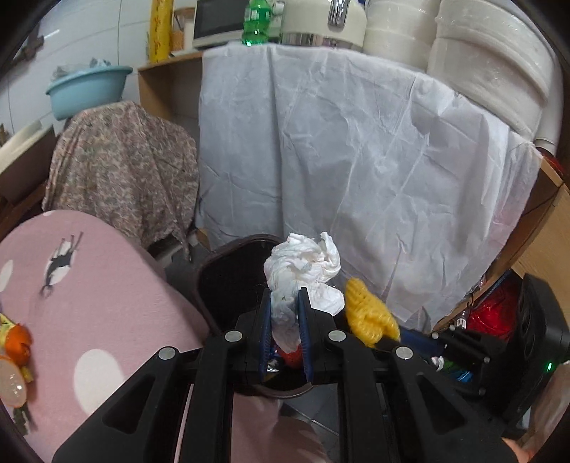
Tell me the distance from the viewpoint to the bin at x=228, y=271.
~0.453 m
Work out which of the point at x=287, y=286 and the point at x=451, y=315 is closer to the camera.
The point at x=287, y=286
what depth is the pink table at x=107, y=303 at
~0.157 m
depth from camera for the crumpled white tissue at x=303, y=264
~0.137 m
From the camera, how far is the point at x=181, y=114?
~0.897 m
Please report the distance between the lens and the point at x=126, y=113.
~0.442 m
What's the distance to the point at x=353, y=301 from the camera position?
~0.166 m
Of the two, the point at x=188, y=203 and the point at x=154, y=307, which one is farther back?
The point at x=188, y=203
